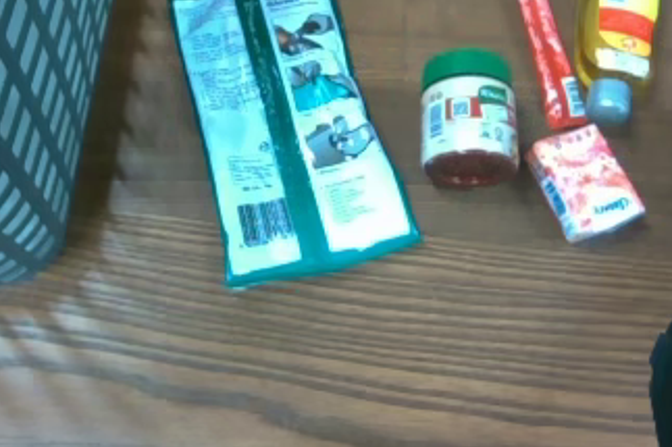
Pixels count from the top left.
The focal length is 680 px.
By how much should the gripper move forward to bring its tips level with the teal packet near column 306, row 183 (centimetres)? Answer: 34.8
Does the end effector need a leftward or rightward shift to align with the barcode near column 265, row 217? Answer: left
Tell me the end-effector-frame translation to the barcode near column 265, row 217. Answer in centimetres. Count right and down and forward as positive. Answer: [-2.6, 19.6, 32.7]
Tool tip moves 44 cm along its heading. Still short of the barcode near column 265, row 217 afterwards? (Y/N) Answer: N
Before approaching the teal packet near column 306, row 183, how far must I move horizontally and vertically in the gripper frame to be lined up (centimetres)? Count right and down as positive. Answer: [0.4, 18.1]
